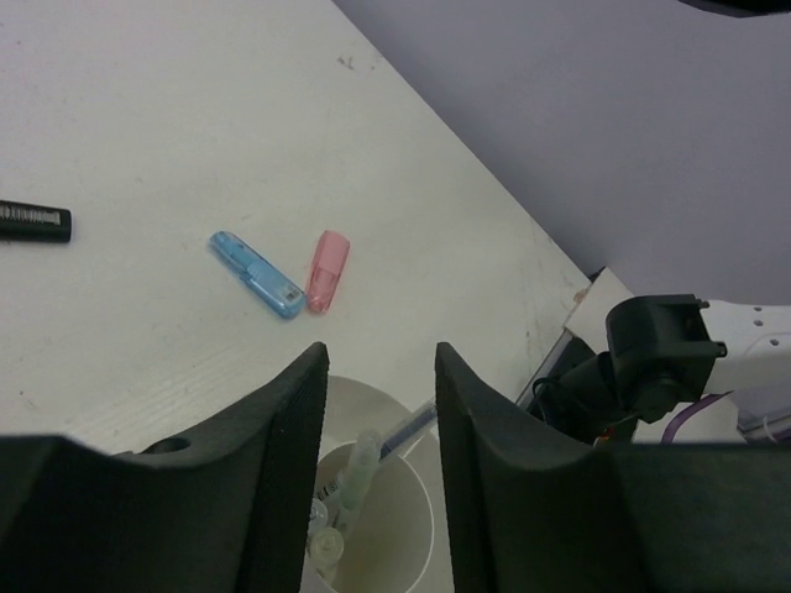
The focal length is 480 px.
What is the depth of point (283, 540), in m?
0.093
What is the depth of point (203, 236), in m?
0.367
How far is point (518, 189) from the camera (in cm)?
72.9
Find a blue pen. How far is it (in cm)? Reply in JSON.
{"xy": [284, 297], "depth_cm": 36.1}
